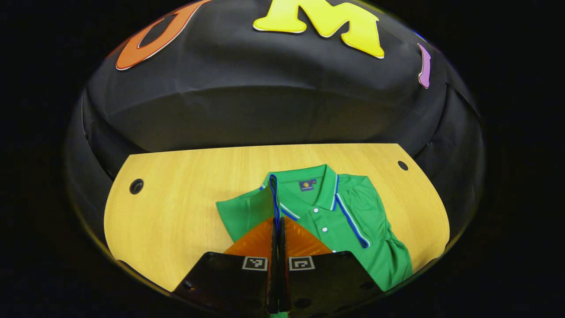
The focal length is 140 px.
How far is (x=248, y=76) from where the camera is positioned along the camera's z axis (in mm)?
237

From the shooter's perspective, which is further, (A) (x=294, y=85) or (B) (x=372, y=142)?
(B) (x=372, y=142)

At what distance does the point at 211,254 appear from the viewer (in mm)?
62

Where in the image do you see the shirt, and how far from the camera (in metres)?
(353,220), 0.217 metres

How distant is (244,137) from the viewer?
1.154ft

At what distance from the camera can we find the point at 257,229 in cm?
11.4

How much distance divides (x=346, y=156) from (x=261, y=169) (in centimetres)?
24.3

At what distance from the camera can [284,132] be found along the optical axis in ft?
1.185

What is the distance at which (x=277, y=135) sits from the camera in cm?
36.7

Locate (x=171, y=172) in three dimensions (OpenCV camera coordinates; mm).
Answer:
(-267, 30, 268)

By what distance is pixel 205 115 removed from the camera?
0.281 meters

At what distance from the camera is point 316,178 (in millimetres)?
296

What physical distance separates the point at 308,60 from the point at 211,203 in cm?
38.1

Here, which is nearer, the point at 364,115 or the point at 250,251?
the point at 250,251

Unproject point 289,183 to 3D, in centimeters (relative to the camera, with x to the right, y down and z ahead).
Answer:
(1.7, 4.9, 28.1)

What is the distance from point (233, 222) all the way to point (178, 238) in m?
0.113

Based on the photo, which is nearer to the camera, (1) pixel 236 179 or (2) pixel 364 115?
(1) pixel 236 179

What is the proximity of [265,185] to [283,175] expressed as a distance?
0.151 ft
